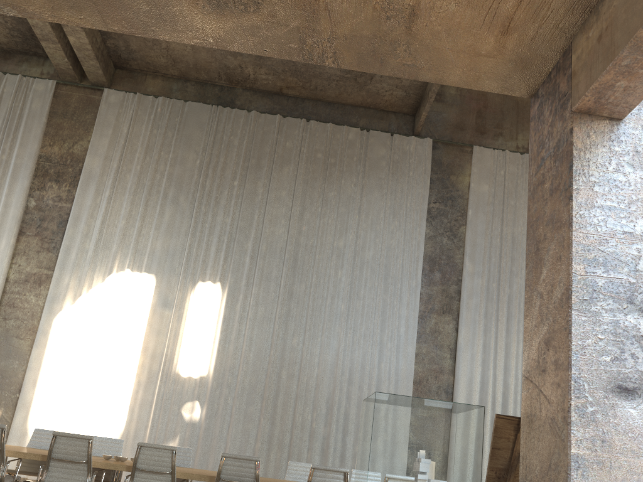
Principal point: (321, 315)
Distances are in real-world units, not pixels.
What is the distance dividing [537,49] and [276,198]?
29.6 feet

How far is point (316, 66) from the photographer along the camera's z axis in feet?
39.6

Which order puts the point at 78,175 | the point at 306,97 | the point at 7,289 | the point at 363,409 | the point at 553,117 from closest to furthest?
the point at 553,117 < the point at 7,289 < the point at 78,175 < the point at 306,97 < the point at 363,409

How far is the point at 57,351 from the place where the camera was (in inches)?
439

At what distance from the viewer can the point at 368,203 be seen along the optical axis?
12433 millimetres

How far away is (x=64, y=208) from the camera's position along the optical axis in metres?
12.0

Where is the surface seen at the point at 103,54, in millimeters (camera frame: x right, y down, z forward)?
(-4835, -5810, 12264)

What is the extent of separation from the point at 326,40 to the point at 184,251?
8592 mm

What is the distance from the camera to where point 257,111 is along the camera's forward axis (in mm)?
12855

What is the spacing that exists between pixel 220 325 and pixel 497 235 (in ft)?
21.2

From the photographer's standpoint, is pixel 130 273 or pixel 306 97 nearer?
pixel 130 273

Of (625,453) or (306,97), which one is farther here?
(306,97)

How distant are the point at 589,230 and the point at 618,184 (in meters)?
0.38

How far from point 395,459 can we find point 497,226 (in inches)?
1910

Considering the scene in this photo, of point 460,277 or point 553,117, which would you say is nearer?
point 553,117

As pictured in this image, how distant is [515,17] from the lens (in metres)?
3.43

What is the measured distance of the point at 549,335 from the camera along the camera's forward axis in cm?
330

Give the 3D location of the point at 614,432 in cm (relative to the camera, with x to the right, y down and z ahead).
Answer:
(156, 62, 293)

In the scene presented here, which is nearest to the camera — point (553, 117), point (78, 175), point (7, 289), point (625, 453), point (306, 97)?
point (625, 453)

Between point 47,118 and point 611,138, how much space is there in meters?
12.5

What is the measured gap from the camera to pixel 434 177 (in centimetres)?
1291

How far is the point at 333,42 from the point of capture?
3826 millimetres

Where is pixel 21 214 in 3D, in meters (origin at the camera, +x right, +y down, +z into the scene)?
(-6.42, -2.15, 11.81)
